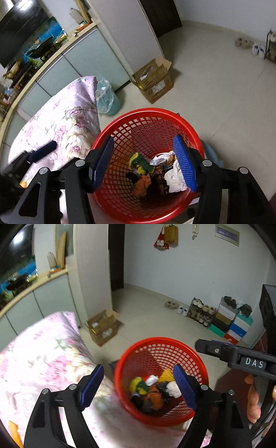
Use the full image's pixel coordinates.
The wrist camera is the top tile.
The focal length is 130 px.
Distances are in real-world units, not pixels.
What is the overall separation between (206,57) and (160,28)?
101.7cm

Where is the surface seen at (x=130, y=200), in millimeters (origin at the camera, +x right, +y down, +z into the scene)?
(-19, 189, 235)

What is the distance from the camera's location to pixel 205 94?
95.2 cm

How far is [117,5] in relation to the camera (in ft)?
2.192

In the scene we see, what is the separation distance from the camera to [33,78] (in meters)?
0.891

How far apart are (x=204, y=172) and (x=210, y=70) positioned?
1248mm

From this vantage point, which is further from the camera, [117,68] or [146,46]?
[117,68]

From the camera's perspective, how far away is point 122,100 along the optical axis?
134.3 cm

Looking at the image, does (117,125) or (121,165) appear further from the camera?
(121,165)

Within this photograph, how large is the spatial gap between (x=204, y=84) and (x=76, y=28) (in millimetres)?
1540

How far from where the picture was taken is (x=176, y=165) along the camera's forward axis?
0.219 meters

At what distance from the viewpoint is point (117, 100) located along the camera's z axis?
1251mm

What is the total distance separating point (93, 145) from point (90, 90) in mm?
262

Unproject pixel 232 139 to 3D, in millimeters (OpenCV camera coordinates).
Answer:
(603, 185, 678)

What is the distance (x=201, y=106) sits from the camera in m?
0.916

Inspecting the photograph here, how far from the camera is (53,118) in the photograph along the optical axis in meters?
0.372

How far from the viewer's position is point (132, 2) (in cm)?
68.3

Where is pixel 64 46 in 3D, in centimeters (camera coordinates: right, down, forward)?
(-62.5, -54.6, 88.8)

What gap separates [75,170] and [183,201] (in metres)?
0.139

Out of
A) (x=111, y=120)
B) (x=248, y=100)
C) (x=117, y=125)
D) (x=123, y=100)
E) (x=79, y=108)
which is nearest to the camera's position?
(x=117, y=125)

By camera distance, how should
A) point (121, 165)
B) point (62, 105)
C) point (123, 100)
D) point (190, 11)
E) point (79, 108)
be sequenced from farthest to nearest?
point (190, 11), point (123, 100), point (62, 105), point (79, 108), point (121, 165)

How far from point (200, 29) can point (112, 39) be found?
4.977ft

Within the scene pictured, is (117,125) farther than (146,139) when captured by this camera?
No
